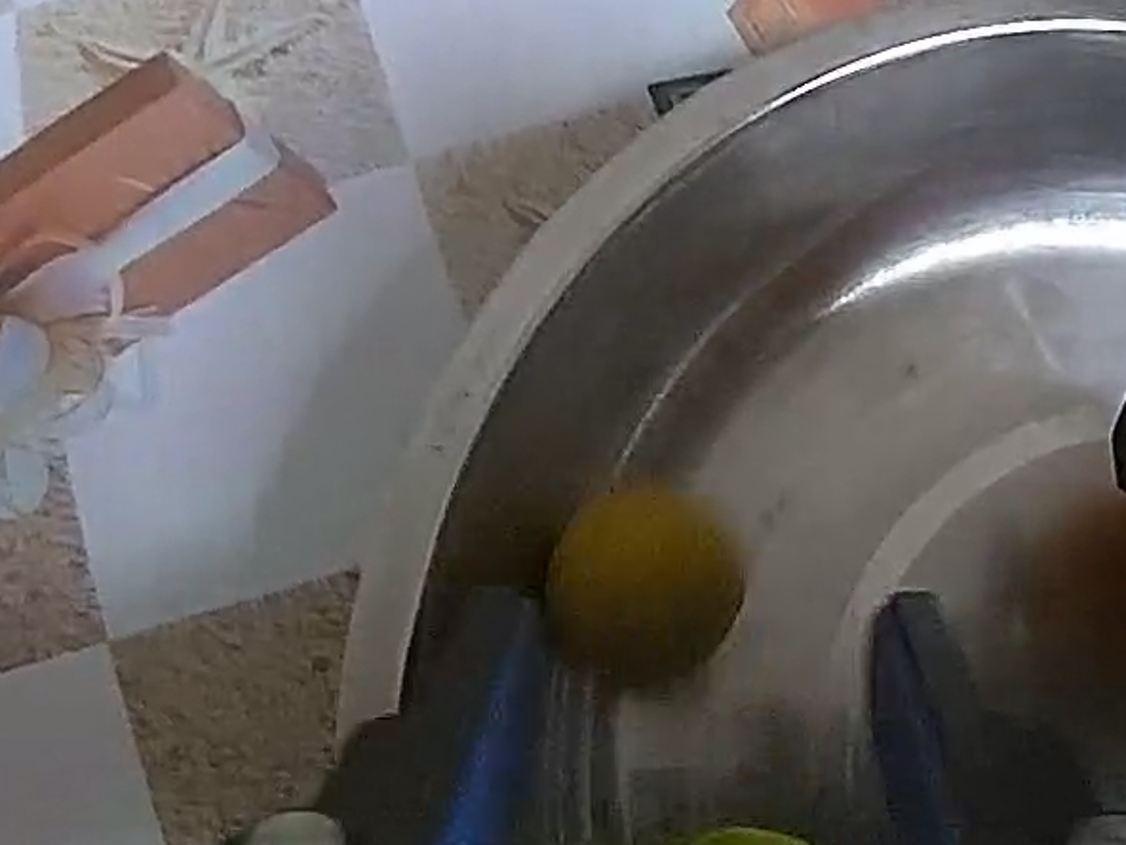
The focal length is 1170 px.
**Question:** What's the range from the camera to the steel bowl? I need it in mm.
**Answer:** About 175 mm

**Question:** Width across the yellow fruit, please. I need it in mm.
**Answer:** About 25 mm

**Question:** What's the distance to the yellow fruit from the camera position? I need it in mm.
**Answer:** About 143 mm

